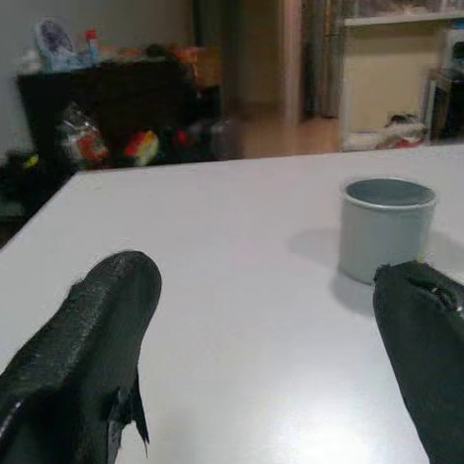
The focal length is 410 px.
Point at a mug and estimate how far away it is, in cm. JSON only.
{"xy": [387, 228], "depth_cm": 34.6}
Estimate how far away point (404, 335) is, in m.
0.086
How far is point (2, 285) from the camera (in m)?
0.413
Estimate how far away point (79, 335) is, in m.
0.065
